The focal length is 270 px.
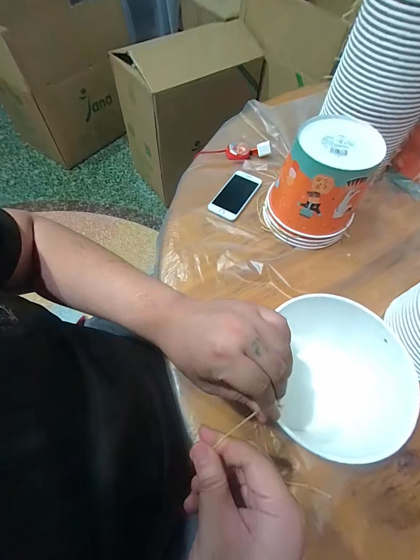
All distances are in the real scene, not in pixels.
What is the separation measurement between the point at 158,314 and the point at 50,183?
5.645ft

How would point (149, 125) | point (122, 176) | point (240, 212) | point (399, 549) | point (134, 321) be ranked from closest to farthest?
point (134, 321) < point (399, 549) < point (240, 212) < point (149, 125) < point (122, 176)

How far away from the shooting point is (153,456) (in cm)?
33.8

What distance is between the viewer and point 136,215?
4.977ft

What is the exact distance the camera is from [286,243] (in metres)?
0.528

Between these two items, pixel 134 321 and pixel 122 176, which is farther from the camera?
pixel 122 176

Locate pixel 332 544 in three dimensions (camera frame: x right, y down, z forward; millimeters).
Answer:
(143, 308, 330)

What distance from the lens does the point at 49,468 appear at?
309 millimetres

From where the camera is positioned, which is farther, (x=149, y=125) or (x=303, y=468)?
(x=149, y=125)

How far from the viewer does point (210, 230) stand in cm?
53.6

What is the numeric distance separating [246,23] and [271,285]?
4.233ft

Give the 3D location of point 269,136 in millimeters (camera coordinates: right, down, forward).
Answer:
(148, -361, 678)

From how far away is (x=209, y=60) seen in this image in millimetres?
1175

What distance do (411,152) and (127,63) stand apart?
42.97 inches

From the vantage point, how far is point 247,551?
0.609 feet

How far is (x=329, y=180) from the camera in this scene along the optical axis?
400 millimetres

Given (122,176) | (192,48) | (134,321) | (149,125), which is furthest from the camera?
(122,176)

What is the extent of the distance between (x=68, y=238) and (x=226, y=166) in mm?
405

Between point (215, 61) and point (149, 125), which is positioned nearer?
point (215, 61)

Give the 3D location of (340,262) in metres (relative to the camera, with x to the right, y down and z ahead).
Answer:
(0.244, -0.035, 0.517)

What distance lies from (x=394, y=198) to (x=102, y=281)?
0.613 m

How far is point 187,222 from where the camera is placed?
0.537 meters

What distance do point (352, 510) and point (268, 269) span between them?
34.2 cm
